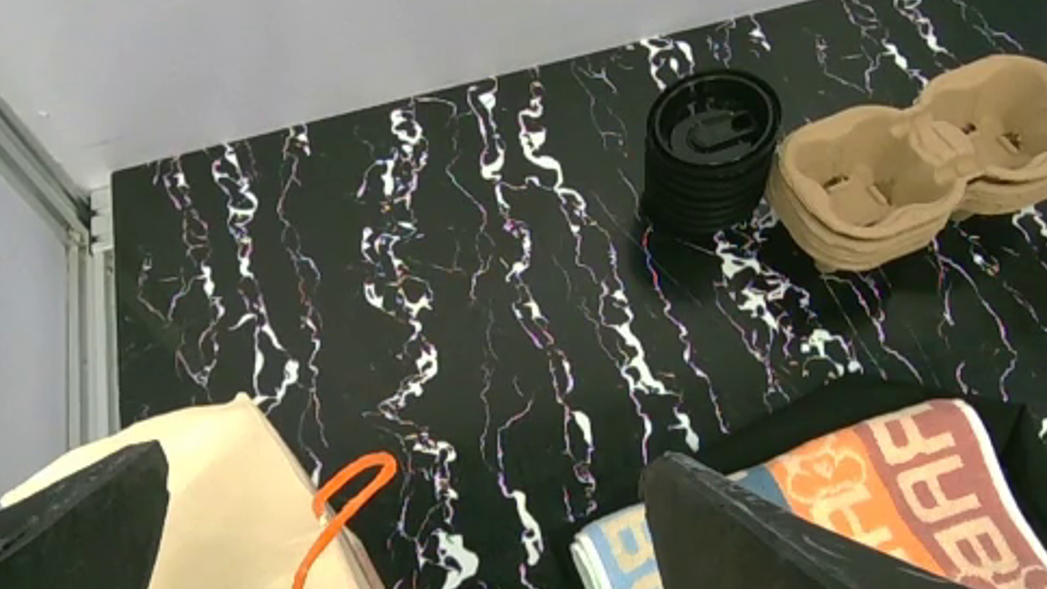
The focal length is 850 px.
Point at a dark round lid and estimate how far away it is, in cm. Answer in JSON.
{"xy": [717, 118], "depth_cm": 60.8}
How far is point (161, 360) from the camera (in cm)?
68.0
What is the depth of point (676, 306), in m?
0.64
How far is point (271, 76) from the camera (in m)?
0.71
